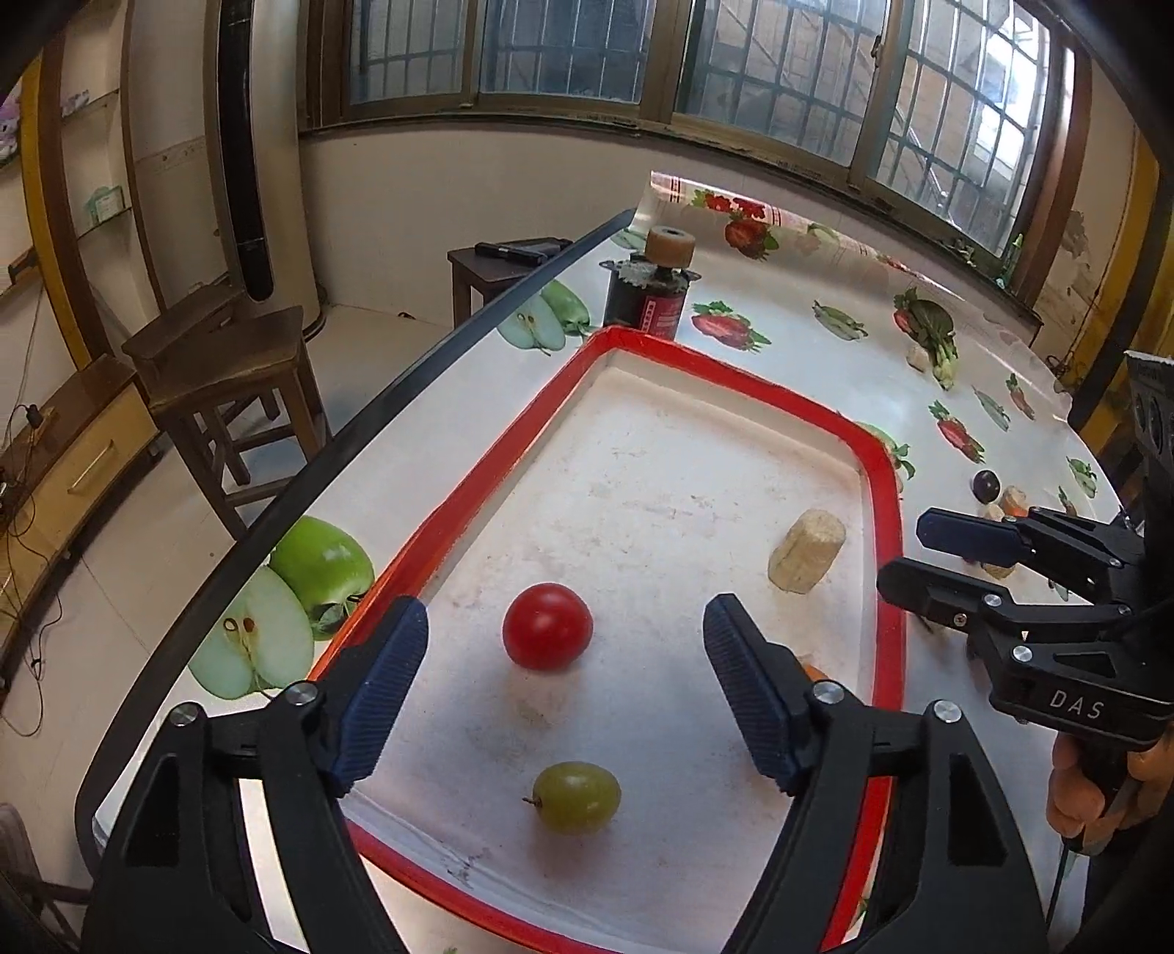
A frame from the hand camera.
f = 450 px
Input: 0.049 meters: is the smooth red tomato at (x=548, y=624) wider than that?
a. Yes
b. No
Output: b
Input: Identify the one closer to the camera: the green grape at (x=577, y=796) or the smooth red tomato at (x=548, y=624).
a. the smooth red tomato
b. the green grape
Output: b
